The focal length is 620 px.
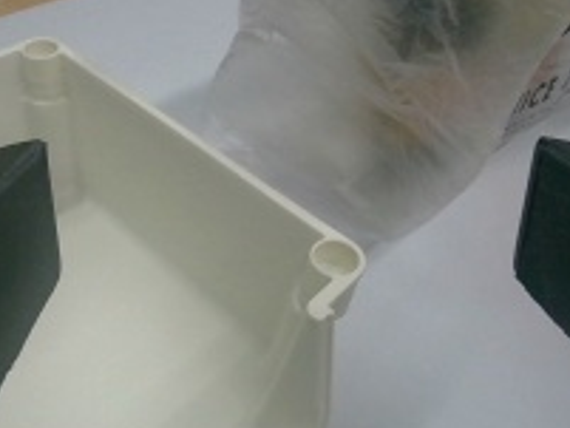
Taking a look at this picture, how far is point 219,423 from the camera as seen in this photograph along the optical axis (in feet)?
0.807

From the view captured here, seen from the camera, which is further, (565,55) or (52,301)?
(565,55)

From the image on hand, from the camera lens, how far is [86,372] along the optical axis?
0.252m

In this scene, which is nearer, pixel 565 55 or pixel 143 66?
pixel 565 55

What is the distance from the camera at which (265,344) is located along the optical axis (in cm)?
26.5

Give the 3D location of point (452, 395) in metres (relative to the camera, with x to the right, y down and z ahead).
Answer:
(0.072, 0.079, 0.274)

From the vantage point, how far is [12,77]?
0.278 m

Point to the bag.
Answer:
(401, 41)

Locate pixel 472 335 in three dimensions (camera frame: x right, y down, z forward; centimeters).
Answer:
(8.8, 5.8, 29.9)

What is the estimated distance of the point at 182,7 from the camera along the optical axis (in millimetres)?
492

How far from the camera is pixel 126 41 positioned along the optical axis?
442 millimetres

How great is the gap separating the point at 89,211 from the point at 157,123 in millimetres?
89

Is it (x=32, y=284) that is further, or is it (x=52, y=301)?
(x=52, y=301)

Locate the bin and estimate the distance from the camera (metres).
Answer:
(191, 154), 0.247 metres

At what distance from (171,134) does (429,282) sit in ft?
0.504

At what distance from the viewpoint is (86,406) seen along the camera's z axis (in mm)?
243

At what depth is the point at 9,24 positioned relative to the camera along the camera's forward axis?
440mm

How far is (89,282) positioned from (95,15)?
263 millimetres

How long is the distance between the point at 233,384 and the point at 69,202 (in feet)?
0.438
